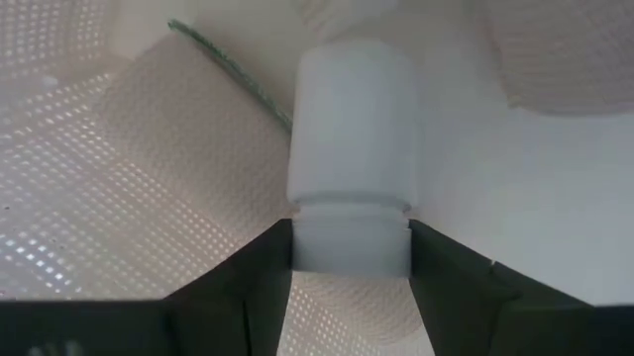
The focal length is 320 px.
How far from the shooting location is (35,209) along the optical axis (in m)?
0.110

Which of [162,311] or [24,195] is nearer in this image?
[162,311]

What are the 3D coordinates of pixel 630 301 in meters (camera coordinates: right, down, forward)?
(0.144, 0.057, 0.146)

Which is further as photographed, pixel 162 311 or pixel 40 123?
pixel 40 123

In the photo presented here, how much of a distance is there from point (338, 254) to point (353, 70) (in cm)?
5.4

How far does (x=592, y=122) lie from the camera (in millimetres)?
115

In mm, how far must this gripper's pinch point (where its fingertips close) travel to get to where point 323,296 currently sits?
25

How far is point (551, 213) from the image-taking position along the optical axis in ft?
0.449

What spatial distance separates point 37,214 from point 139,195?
0.032 meters

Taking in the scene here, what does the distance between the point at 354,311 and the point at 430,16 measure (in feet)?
0.337

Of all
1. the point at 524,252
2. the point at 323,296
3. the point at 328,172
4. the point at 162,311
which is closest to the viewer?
the point at 162,311

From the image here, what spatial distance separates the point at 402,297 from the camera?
0.107m

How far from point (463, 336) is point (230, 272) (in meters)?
0.049

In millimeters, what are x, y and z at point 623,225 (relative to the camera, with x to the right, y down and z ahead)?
(127, 20, 131)

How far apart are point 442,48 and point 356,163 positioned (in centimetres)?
5.4

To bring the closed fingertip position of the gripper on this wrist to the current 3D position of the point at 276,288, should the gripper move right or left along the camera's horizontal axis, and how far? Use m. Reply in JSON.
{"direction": "left", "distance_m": 0.020}

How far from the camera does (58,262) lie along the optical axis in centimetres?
10.5

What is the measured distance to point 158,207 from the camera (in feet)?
0.423

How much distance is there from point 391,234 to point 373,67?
0.163 ft

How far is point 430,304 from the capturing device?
0.256ft

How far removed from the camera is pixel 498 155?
0.129 metres

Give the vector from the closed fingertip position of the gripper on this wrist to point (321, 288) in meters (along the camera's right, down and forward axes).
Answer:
(-0.009, 0.020, 0.002)

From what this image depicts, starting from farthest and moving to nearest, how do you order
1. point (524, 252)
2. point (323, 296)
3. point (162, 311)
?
point (524, 252) → point (323, 296) → point (162, 311)

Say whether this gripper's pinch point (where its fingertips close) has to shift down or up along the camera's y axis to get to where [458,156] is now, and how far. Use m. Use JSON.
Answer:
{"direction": "up", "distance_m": 0.027}

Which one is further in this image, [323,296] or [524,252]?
[524,252]

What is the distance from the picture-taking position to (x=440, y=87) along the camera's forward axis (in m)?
0.116

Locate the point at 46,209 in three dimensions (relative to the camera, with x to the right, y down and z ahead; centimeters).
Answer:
(-9.5, 1.1, 11.1)
